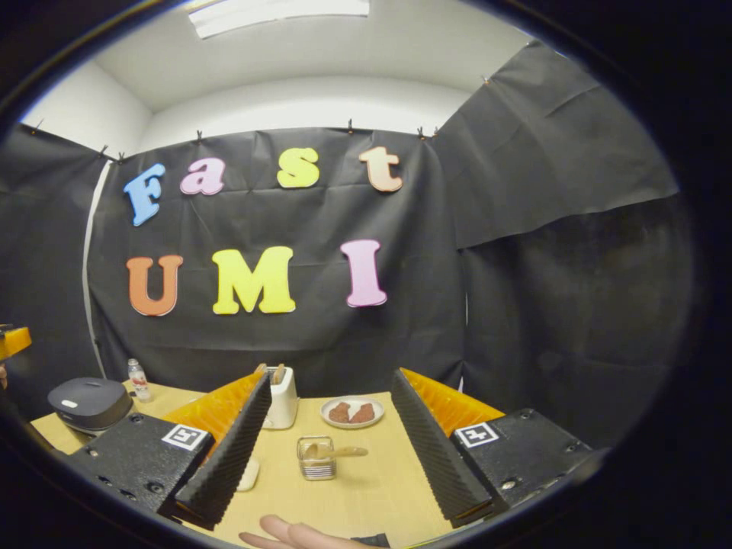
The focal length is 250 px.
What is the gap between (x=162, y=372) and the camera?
28.18 inches

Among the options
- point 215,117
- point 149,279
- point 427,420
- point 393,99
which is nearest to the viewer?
point 427,420

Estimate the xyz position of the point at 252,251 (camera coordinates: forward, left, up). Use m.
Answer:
(0.978, 0.487, 0.118)

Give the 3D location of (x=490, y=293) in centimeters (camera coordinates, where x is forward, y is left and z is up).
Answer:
(91.5, -51.9, -8.2)

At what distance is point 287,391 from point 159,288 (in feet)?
2.541

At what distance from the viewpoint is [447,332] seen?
103.1 centimetres

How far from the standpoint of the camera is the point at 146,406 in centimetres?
46.2

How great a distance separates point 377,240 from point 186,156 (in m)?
1.153

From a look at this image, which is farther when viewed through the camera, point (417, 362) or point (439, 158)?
point (439, 158)

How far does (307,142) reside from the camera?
1146 millimetres

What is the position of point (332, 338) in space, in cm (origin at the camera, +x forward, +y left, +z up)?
(95.1, 12.8, -29.5)

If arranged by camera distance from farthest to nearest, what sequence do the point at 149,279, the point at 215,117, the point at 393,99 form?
the point at 393,99, the point at 215,117, the point at 149,279

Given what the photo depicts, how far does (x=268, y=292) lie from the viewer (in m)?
0.955

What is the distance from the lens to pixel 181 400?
58.8 cm

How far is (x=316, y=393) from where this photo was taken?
89.7 cm

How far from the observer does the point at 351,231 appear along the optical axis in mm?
1077

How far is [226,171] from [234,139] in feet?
0.915

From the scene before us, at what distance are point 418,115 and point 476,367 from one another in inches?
69.97

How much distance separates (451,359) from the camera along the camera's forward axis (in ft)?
3.323

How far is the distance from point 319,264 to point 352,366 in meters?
0.503

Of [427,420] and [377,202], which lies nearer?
[427,420]

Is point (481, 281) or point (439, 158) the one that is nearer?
point (481, 281)

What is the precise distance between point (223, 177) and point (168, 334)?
2.911ft
